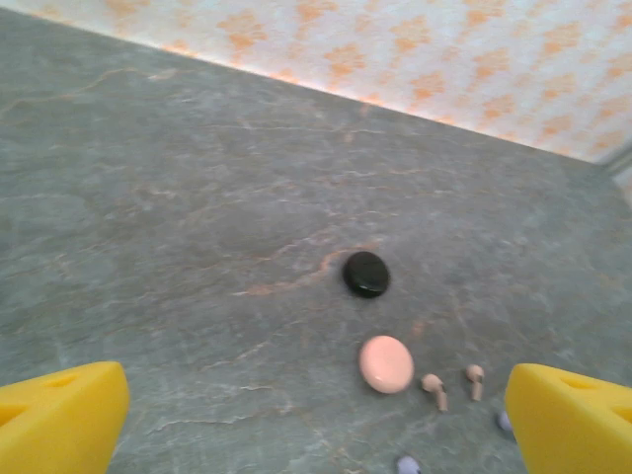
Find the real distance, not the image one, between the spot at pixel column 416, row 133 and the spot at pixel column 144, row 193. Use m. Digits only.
0.397

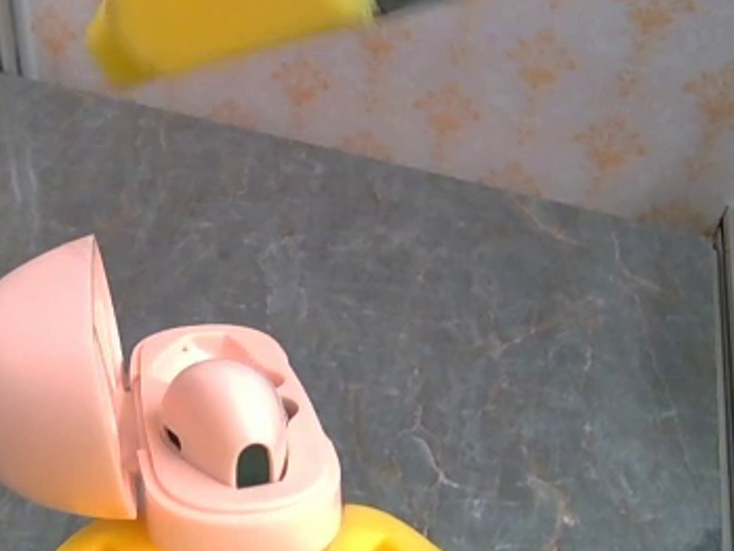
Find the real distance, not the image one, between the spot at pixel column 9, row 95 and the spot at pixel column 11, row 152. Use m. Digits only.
0.126

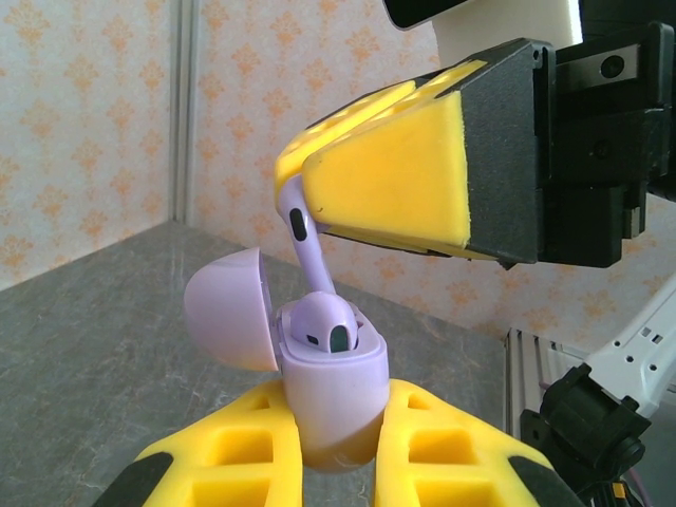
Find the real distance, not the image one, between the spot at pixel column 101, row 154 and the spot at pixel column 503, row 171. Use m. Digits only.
0.758

